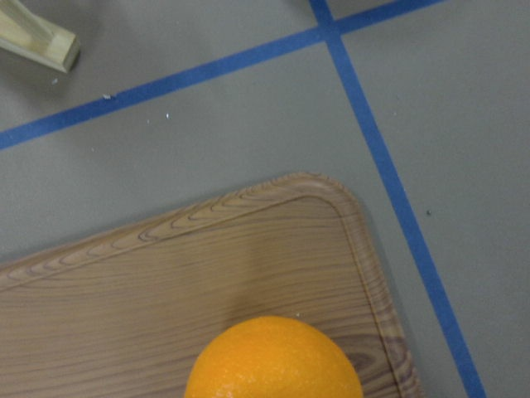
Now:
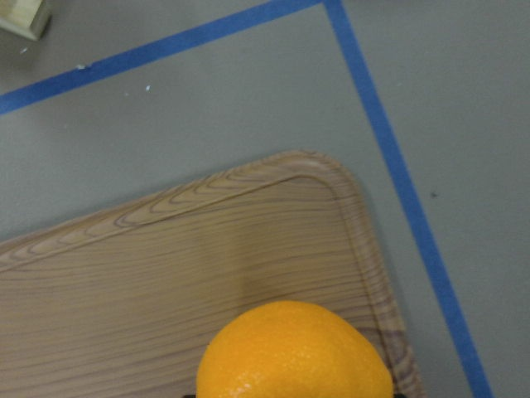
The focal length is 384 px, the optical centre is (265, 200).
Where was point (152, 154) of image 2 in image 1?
[172, 175]
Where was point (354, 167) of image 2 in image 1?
[356, 187]
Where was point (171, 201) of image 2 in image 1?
[190, 217]
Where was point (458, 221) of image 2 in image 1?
[451, 237]
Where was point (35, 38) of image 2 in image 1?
[65, 71]
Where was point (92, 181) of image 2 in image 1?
[116, 199]
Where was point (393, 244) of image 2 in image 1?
[392, 257]
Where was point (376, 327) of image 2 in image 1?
[378, 333]
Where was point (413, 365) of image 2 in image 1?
[412, 369]
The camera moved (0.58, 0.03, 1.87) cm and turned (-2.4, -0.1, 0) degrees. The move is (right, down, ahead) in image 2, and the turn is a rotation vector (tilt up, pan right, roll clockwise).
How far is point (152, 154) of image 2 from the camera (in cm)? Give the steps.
Same point in image 1: (172, 175)
Lens distortion: small
With the camera's turn undone = (172, 175) rotated by (2.4, 0.1, 0) degrees = (172, 159)
Parallax in x = 172 − 152 = 20 px
Pixels from centre = 172 − 265 = -93 px
Depth = (focal length × move right − pixels from centre × move ahead) / parallax = (384 × 0.58 − (-93) × 1.87) / 20 = (222.72 − (-173.91)) / 20 = 396.63 / 20 = 19.8 cm
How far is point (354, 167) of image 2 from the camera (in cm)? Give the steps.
Same point in image 1: (356, 187)
Lens distortion: small
With the camera's turn undone = (356, 187) rotated by (2.4, 0.1, 0) degrees = (357, 171)
Parallax in y = 171 − 167 = 4 px, too small to triangulate
Estimated depth ≈ 19.9 cm
